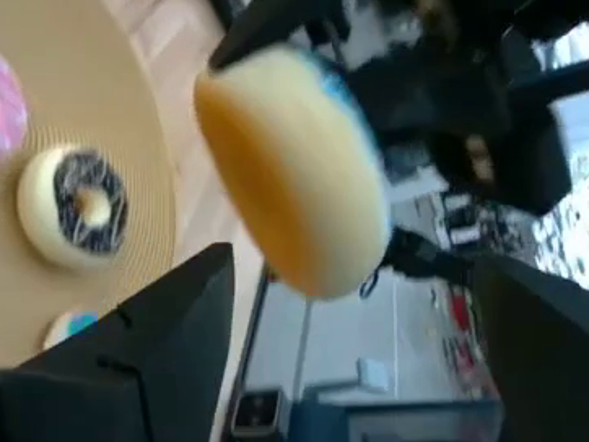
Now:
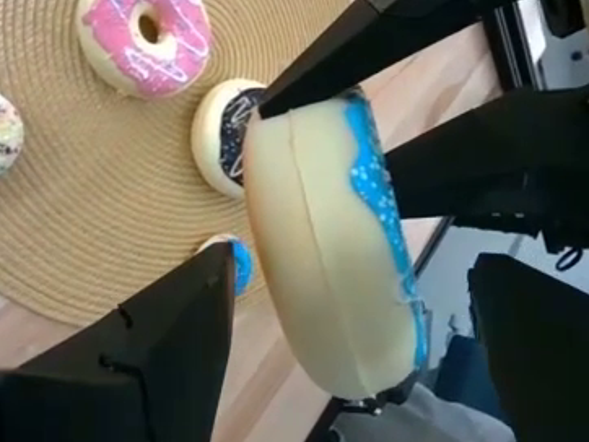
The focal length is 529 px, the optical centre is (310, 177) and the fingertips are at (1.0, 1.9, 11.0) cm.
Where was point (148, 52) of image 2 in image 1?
out of view
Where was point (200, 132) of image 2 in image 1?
[31, 202]
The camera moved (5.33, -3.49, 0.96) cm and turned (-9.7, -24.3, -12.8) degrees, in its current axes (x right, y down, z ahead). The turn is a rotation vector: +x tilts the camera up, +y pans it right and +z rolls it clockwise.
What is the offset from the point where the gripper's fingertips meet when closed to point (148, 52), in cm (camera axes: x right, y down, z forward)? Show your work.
In image 1: out of view, so can't triangulate
Estimated depth ≈ 30.1 cm
Right of the camera = (x - centre x) · depth / focal length = (148 - 310) · 30.1 / 529 = -9.2 cm
Down from the camera = (y - centre y) · depth / focal length = (52 - 177) · 30.1 / 529 = -7.1 cm
From the fingertips = (right, down, depth) - fingertips = (-9.2, -7.1, 30.1) - (1.0, 1.9, 11.0) = (-10.2, -9.0, 19.1) cm
If I closed now, would that point be between the fingertips? no
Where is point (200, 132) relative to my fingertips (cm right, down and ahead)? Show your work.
In image 1: (31, 202)
Lens distortion: small
With the camera's turn undone = (31, 202) rotated by (9.7, 24.3, 12.8) degrees = (285, 81)
Shift in x = 285 - 200 = 85 px
Pixels from centre = 285 - 310 = -25 px
Depth = (focal length · move right - pixels from centre · move ahead) / shift = (529 · 5.33 - (-25) · 0.96) / 85 = (2819.57 - (-24)) / 85 = 2843.57 / 85 = 33.5 cm
Right of the camera = (x - centre x) · depth / focal length = (200 - 310) · 33.5 / 529 = -7.0 cm
Down from the camera = (y - centre y) · depth / focal length = (132 - 177) · 33.5 / 529 = -2.8 cm
From the fingertips = (right, down, depth) - fingertips = (-7.0, -2.8, 33.5) - (1.0, 1.9, 11.0) = (-8.0, -4.7, 22.5) cm
If I closed now, would that point be between the fingertips? no
